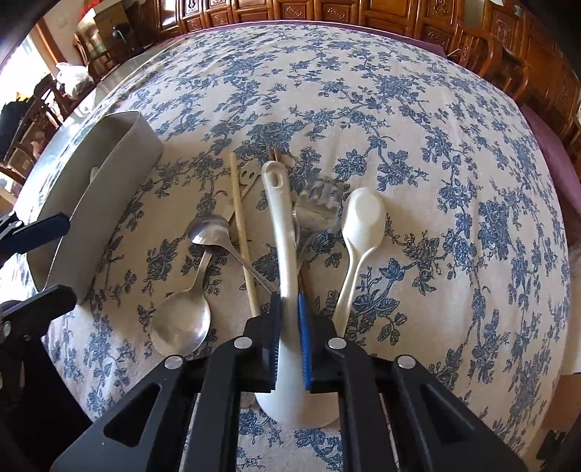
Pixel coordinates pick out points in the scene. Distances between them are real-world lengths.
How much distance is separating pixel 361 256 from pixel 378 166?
0.284 ft

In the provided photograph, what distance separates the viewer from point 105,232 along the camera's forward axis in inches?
6.40

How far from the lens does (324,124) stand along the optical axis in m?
0.19

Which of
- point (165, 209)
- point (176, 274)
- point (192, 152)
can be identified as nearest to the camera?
point (176, 274)

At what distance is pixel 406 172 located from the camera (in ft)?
0.55

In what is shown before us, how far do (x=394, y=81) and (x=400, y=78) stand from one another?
22 millimetres

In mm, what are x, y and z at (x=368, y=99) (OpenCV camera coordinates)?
(89, -165, 203)

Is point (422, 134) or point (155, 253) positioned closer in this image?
point (155, 253)

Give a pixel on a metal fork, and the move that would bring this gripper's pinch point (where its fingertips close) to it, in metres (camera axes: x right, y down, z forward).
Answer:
(316, 207), offset (0.018, -0.062, 0.023)

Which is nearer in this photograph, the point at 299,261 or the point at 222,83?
the point at 299,261

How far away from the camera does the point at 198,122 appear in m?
0.21

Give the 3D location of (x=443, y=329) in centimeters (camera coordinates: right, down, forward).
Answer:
(10.8, 5.9, 12.1)

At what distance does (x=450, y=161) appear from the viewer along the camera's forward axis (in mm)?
169

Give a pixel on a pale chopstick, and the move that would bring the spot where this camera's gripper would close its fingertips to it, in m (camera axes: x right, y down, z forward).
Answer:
(244, 240), offset (-0.033, -0.040, 0.027)

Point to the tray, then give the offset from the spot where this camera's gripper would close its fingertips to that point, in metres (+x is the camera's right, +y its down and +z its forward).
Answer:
(109, 174), offset (-0.163, -0.100, 0.017)

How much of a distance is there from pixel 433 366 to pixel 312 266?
0.11m

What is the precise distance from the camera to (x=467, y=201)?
5.95 inches

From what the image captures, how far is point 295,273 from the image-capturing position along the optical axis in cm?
13.0

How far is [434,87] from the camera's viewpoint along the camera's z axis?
21.9 centimetres

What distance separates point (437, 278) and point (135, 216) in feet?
0.86

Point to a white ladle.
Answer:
(281, 232)

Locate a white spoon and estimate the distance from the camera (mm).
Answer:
(358, 232), 135 mm
